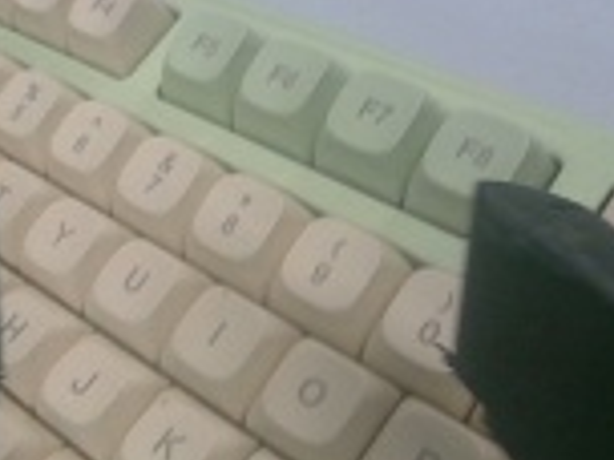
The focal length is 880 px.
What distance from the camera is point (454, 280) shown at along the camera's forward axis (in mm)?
134

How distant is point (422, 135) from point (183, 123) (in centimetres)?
4.7

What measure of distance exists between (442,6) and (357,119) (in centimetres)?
7.7

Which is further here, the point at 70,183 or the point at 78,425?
the point at 70,183

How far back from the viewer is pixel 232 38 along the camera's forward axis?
0.541 feet

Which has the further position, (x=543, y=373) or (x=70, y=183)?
(x=70, y=183)

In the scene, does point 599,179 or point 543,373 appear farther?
point 599,179

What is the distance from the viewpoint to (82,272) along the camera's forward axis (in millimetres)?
151

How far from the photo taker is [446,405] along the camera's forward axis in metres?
0.130

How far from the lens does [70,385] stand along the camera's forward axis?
0.139 meters

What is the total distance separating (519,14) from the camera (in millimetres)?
210

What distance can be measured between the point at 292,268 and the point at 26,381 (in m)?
0.049

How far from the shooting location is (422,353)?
13.0 centimetres

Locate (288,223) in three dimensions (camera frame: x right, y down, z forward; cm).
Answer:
(-0.3, -0.1, 14.5)

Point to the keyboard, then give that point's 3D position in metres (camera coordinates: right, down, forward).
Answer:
(183,256), at (-0.022, 0.005, 0.153)

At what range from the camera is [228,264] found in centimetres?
14.5

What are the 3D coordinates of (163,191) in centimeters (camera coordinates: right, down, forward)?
(-2.6, -0.7, 15.3)

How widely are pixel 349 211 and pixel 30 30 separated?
8.9cm
